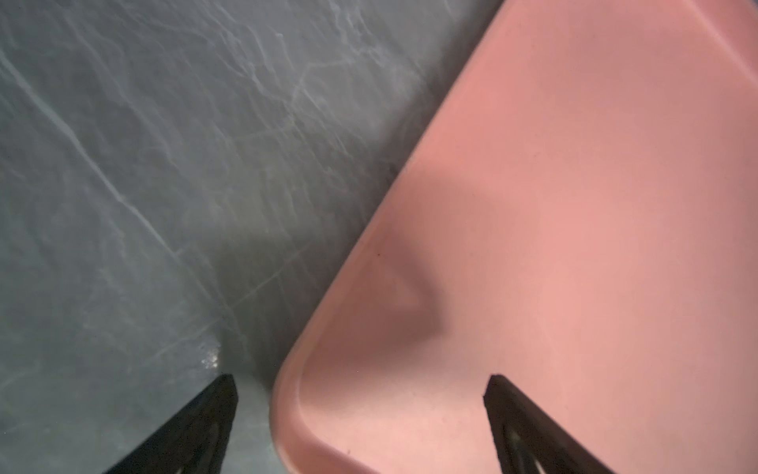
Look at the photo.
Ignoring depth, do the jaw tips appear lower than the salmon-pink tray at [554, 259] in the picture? Yes.
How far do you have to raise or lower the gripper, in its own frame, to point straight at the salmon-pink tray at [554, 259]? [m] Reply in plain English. Move 0.025 m up.
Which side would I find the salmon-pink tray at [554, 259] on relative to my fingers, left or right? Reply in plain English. From what I can see, right.
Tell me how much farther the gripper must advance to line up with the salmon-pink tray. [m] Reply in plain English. Around 0.043 m forward.
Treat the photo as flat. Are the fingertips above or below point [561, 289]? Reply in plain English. The fingertips appear below point [561, 289] in the photo.
